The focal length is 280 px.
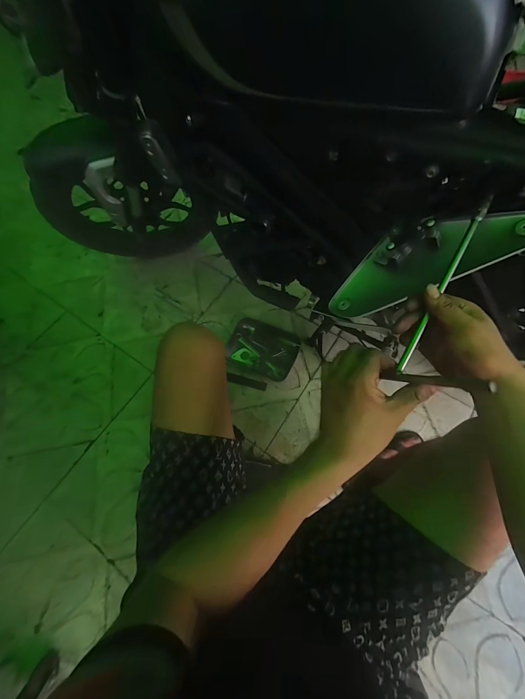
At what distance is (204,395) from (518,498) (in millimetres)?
418

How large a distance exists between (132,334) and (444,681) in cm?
138.8

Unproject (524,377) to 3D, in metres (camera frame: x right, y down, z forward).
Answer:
(0.284, 0.031, 0.307)

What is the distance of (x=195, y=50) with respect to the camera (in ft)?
1.176

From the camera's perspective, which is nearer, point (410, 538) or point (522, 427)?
point (522, 427)

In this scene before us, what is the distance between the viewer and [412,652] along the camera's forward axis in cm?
38.2

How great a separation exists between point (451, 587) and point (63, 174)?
1.448 meters

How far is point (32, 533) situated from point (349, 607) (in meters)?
0.989

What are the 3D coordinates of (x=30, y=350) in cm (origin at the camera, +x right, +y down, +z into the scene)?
(-95.6, 0.3, 116.8)

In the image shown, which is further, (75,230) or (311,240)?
(75,230)

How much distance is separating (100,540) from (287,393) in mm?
724

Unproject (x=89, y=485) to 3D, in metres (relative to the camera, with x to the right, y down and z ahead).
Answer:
(-0.569, 0.448, 0.933)

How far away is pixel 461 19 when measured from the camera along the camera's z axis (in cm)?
29.9

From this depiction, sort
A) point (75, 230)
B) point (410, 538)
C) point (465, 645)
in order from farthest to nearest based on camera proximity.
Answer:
point (75, 230) → point (465, 645) → point (410, 538)

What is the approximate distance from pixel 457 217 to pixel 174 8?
45.6 cm

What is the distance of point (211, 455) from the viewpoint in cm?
44.8

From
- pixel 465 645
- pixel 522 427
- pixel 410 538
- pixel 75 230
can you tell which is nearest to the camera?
pixel 522 427

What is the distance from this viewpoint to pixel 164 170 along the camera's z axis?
63.4 cm

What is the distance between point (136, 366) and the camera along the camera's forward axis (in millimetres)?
1118

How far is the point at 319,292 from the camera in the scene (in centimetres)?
72.7

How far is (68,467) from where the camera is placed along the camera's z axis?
0.943 metres

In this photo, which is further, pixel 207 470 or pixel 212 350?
pixel 212 350

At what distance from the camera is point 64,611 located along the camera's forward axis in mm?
794
